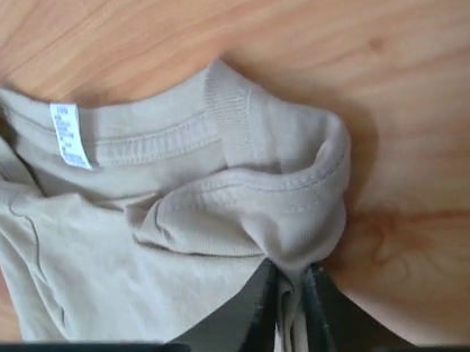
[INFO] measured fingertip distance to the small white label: 12.6 cm
